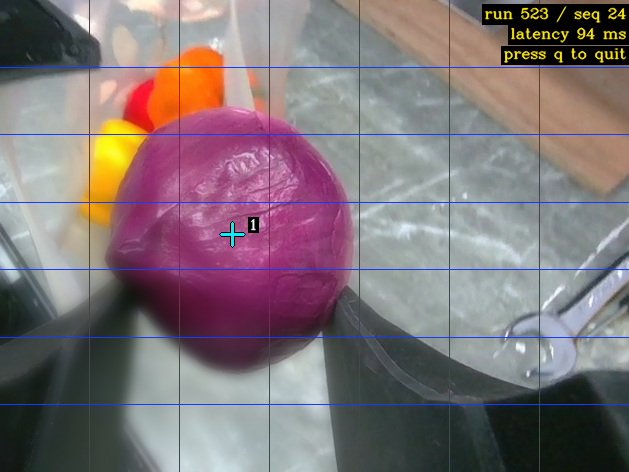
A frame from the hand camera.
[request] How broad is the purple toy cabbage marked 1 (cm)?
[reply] 6.9
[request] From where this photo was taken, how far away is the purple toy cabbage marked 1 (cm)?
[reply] 11.2
